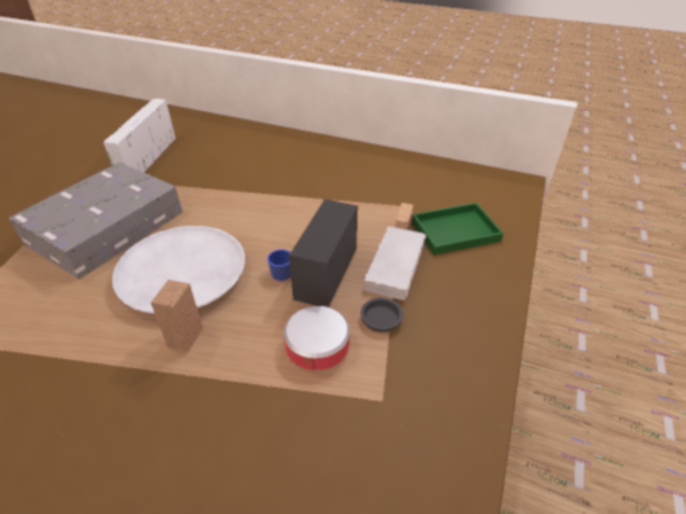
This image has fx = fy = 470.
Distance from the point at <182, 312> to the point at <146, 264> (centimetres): 19.6 cm
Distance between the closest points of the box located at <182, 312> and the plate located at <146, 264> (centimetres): 0.6 cm
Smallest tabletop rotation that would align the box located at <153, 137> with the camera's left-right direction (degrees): 80 degrees
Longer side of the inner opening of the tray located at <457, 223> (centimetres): 11.7 cm
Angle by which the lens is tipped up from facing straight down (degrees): 48 degrees
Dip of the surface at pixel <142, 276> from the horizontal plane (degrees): 0 degrees
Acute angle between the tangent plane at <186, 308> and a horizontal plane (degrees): 90 degrees
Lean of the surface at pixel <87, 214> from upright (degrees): 90 degrees
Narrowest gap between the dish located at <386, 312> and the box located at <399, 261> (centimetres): 1.6 cm
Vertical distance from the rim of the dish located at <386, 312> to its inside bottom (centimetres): 1.0 cm
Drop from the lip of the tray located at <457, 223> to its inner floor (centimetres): 1.5 cm
